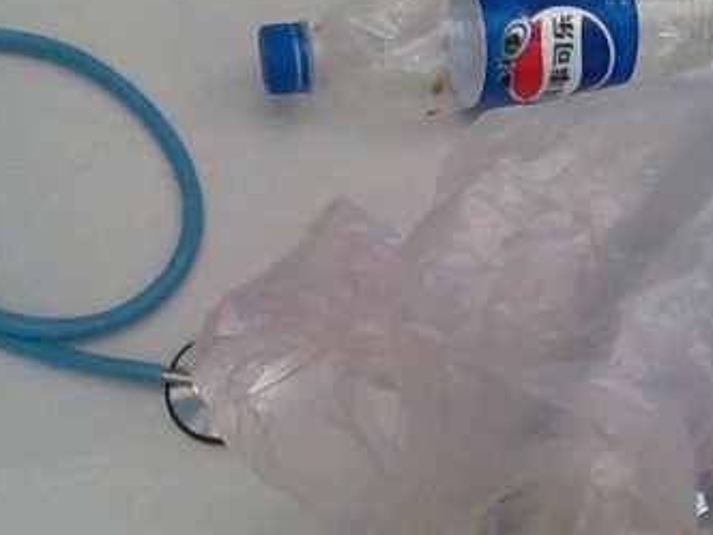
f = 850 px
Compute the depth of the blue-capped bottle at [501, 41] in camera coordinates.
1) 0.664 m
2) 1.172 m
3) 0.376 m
3) 0.376 m
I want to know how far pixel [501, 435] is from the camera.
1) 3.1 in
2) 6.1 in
1) 3.1 in
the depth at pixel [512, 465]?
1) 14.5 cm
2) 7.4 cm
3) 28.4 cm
2) 7.4 cm
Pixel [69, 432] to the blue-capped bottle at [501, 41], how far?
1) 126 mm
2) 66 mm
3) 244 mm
3) 244 mm
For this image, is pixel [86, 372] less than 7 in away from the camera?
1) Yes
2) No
2) No
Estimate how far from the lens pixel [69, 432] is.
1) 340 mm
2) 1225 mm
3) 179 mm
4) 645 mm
1) 340 mm
